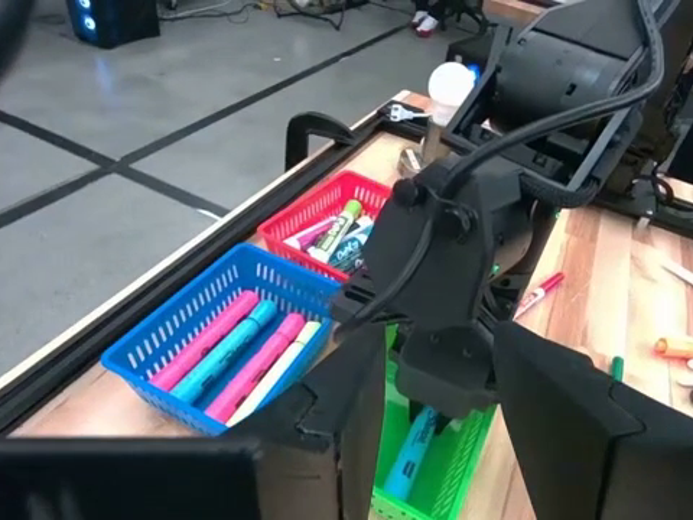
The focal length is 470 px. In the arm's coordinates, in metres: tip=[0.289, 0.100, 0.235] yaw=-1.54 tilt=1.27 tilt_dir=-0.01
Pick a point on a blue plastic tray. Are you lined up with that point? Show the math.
Blue plastic tray: pixel (249, 267)
Where the gripper would land, going straight down: below the picture
Offset right in the picture: about -0.125 m
Offset up in the picture: about 0.254 m
Picture right, in the arm's axes = (cos(yaw), sin(yaw)) = (cos(-1.54), sin(-1.54)) = (0.031, -1.000)
Picture up, in the arm's axes = (-sin(yaw), cos(yaw)) = (1.000, 0.031)
Move = offset right * picture right + offset up * picture up = -0.125 * (0.031, -1.000) + 0.254 * (1.000, 0.031) = (0.250, 0.133) m
Goal = tip + move = (0.289, 0.100) + (0.250, 0.133) = (0.539, 0.233) m
Length of the move = sqrt(0.250^2 + 0.133^2) = 0.283 m
Lined up (within 0.02 m)? 0.283 >= 0.02, so no
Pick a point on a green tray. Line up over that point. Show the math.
Green tray: pixel (438, 496)
Where the gripper would land, going straight down: below the picture
Offset right in the picture: about 0.044 m
Offset up in the picture: about 0.085 m
Picture right, in the arm's axes = (cos(yaw), sin(yaw)) = (cos(-1.54), sin(-1.54)) = (0.031, -1.000)
Picture up, in the arm's axes = (-sin(yaw), cos(yaw)) = (1.000, 0.031)
Move = offset right * picture right + offset up * picture up = 0.044 * (0.031, -1.000) + 0.085 * (1.000, 0.031) = (0.086, -0.041) m
Goal = tip + move = (0.289, 0.100) + (0.086, -0.041) = (0.375, 0.059) m
Length of the move = sqrt(0.086^2 + (-0.041)^2) = 0.095 m
Lined up before moving (within 0.02 m)? 0.095 >= 0.02, so no
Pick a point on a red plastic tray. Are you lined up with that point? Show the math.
Red plastic tray: pixel (319, 204)
Where the gripper would land, going straight down: below the picture
Offset right in the picture: about -0.078 m
Offset up in the picture: about 0.367 m
Picture right, in the arm's axes = (cos(yaw), sin(yaw)) = (cos(-1.54), sin(-1.54)) = (0.031, -1.000)
Picture up, in the arm's axes = (-sin(yaw), cos(yaw)) = (1.000, 0.031)
Move = offset right * picture right + offset up * picture up = -0.078 * (0.031, -1.000) + 0.367 * (1.000, 0.031) = (0.365, 0.089) m
Goal = tip + move = (0.289, 0.100) + (0.365, 0.089) = (0.654, 0.189) m
Length of the move = sqrt(0.365^2 + 0.089^2) = 0.376 m
Lined up (within 0.02 m)? 0.376 >= 0.02, so no
